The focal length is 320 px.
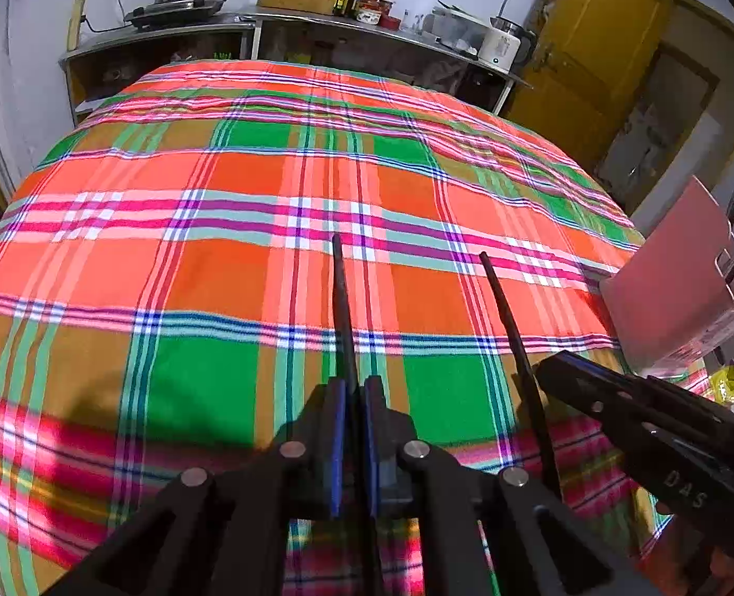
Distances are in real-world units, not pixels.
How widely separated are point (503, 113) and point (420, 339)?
5.042ft

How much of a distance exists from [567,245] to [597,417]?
0.623 ft

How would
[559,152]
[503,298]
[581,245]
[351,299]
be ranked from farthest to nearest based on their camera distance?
[559,152] → [581,245] → [503,298] → [351,299]

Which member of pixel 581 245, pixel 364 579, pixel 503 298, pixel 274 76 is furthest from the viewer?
pixel 274 76

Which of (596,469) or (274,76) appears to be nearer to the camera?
(596,469)

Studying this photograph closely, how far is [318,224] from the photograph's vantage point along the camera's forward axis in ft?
0.559

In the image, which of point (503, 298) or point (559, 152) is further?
point (559, 152)

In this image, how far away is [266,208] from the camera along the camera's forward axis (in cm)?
16.6

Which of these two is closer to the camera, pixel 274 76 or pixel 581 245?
pixel 581 245

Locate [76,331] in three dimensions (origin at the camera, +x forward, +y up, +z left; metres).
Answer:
(0.098, -0.014, 0.127)

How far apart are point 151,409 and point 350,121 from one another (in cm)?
26.0

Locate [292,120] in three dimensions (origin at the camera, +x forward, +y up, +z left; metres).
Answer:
(0.228, 0.145, 0.059)

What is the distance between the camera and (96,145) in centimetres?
16.3

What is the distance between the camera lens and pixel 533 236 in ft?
0.764

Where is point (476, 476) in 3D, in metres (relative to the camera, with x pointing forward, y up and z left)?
(0.071, -0.046, -0.029)

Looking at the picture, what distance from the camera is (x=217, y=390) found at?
0.109 metres

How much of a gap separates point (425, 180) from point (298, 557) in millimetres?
234

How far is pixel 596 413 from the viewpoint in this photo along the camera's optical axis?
0.108 m

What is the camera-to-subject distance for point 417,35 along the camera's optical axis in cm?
103.6

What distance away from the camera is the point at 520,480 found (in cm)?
6.3

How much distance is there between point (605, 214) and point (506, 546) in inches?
17.58

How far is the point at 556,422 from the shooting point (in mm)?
142

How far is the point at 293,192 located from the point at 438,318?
108mm
